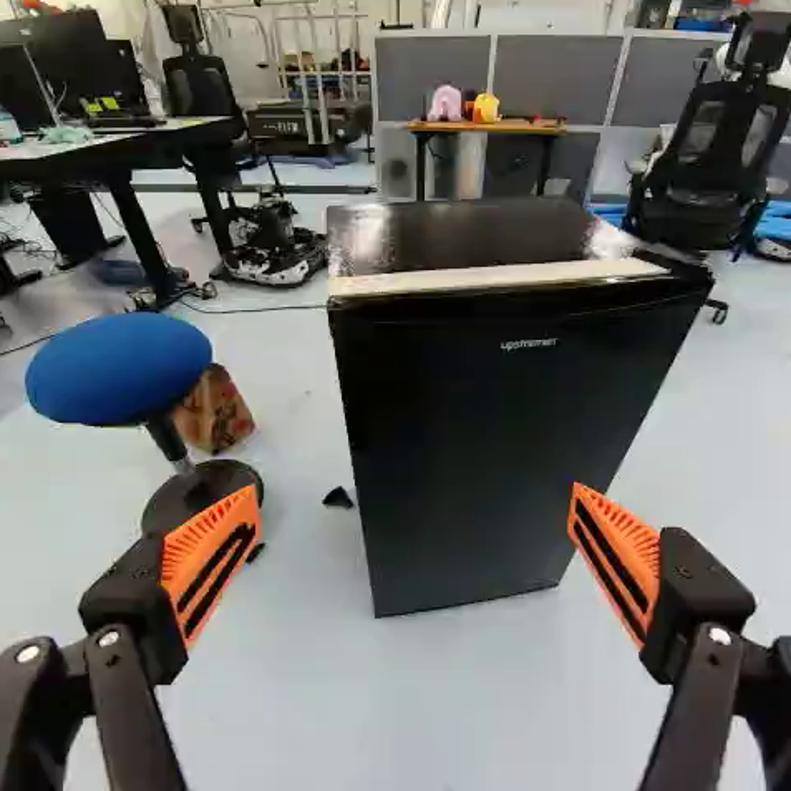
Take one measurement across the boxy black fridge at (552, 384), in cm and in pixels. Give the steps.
Real span ≈ 45.3 cm
Opposite edges: (343, 414), (669, 368)
Apparent span = √((669 − 343)² + (414 − 368)²) = 329 px
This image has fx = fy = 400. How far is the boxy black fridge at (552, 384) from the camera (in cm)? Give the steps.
Depth = focal length × real span ÷ apparent span = 400 × 45.3 ÷ 329 = 55.1 cm
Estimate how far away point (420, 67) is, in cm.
255.1
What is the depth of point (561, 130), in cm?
249.9
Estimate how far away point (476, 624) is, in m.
0.92
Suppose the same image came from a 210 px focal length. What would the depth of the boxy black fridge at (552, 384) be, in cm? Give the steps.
Depth = focal length × real span ÷ apparent span = 210 × 45.3 ÷ 329 = 28.9 cm
